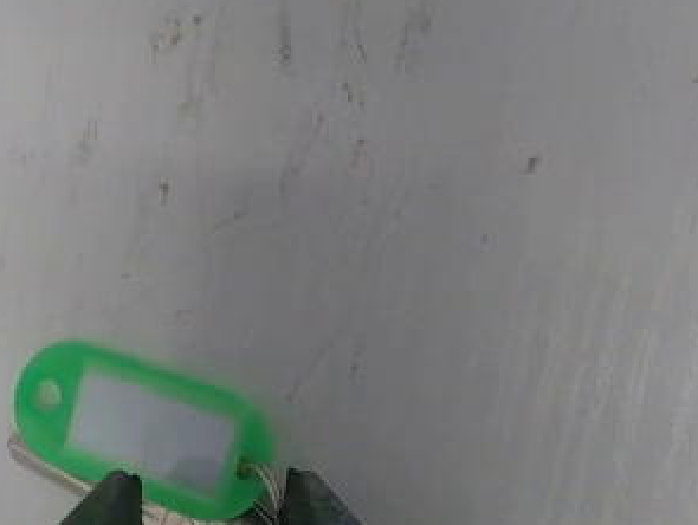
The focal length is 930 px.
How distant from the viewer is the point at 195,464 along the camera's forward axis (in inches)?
5.77

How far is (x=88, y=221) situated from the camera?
0.155m

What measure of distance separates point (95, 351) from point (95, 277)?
1.3 centimetres

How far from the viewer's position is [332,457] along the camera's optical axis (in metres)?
0.147

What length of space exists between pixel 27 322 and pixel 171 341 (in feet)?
0.093

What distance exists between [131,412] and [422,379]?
0.157ft

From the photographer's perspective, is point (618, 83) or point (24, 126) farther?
point (24, 126)

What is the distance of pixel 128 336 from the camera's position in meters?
0.154

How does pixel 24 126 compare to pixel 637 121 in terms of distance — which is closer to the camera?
pixel 637 121

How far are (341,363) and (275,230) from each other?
0.076 ft

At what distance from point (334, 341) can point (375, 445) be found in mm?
18

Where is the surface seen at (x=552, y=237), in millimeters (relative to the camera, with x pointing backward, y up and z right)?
(-139, 3, 28)

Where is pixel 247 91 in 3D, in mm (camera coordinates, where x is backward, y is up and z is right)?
(-148, 27, -16)

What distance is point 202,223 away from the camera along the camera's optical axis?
15.1cm

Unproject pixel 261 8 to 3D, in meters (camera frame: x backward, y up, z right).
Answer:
(-0.147, 0.039, -0.014)

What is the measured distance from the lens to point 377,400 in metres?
0.145

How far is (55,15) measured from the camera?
156 millimetres

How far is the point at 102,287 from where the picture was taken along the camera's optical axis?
15.5cm

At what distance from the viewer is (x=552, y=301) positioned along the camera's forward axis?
0.139 meters

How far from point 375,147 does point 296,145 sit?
12 millimetres
